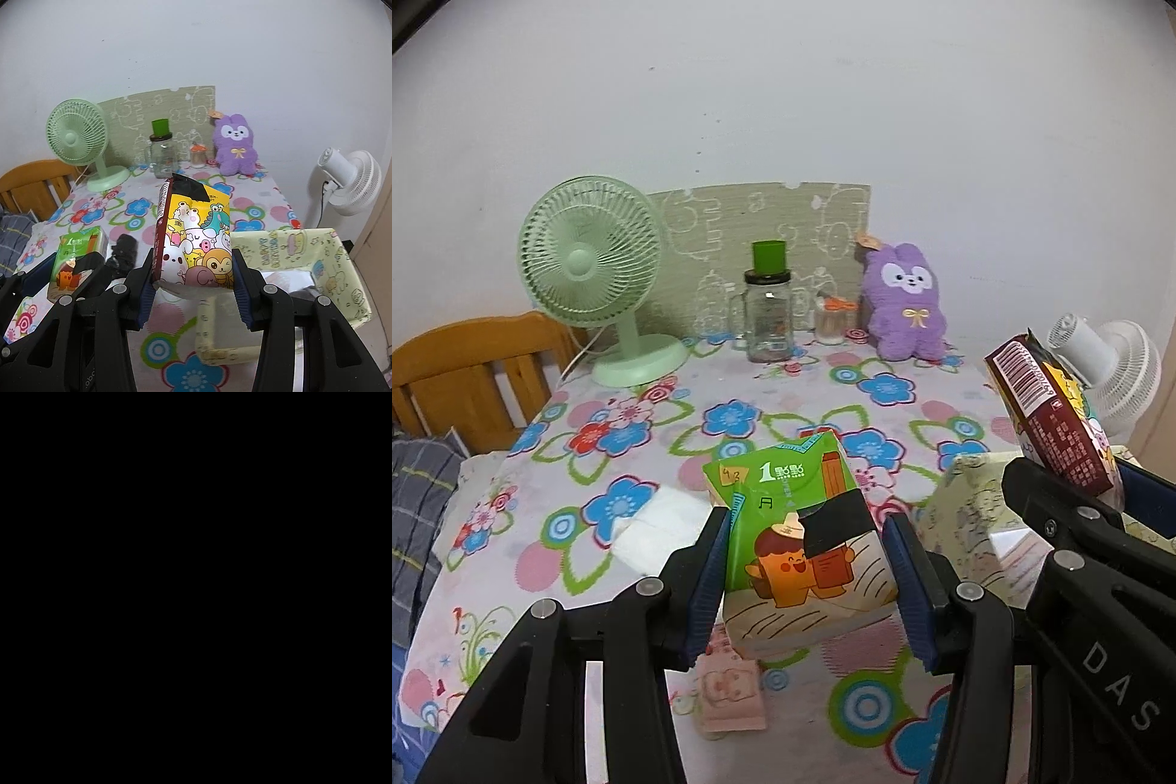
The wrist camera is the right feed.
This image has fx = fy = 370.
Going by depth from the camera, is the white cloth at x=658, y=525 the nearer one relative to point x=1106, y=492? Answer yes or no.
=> no
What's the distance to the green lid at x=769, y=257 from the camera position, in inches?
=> approximately 20.4 in
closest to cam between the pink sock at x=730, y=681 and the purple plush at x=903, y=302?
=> the pink sock
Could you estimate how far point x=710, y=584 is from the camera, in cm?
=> approximately 8.5 cm
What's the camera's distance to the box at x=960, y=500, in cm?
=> approximately 20.5 cm
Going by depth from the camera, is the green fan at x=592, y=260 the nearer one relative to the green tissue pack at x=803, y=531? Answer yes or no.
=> no
